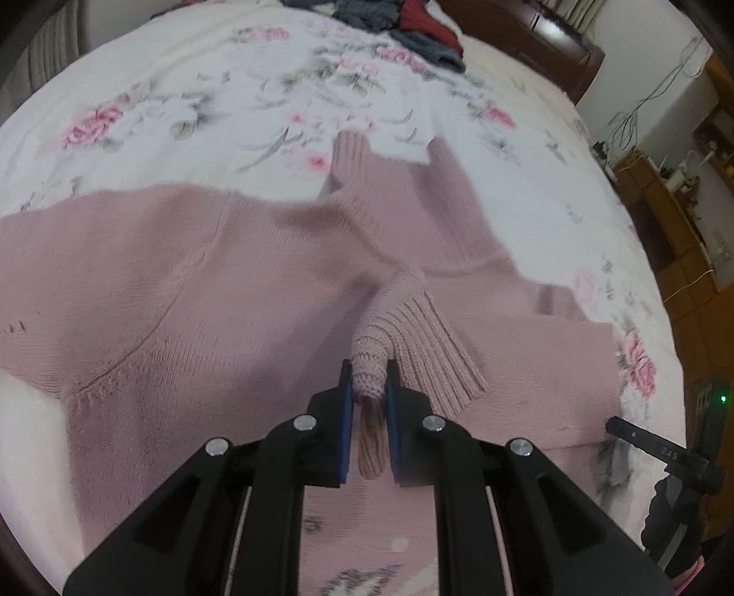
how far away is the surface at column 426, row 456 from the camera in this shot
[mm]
67 millimeters
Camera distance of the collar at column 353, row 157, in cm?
25.8 centimeters
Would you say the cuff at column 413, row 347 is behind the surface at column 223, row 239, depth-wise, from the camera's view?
Nope
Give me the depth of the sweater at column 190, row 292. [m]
0.155 meters
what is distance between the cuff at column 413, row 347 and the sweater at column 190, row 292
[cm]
13.8 centimeters
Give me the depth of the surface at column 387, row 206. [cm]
25.0 centimeters
